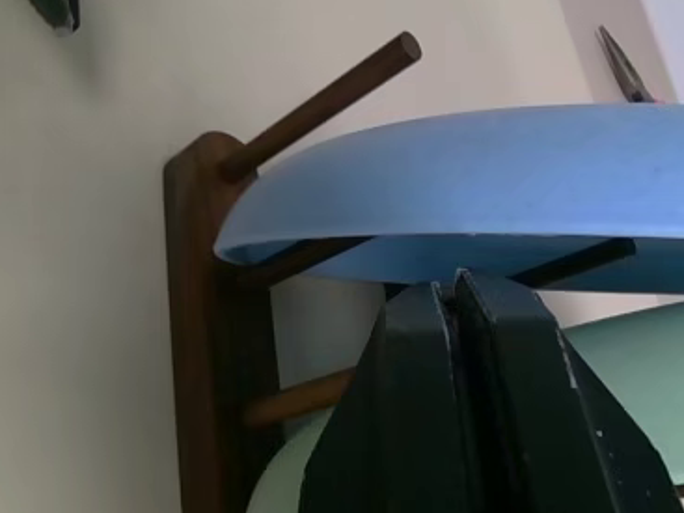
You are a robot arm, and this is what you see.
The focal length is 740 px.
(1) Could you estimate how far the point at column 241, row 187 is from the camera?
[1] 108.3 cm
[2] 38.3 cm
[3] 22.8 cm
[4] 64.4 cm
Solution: 3
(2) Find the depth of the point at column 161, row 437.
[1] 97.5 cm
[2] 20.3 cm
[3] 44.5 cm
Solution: 2
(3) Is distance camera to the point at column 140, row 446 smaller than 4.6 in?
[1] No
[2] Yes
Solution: 1
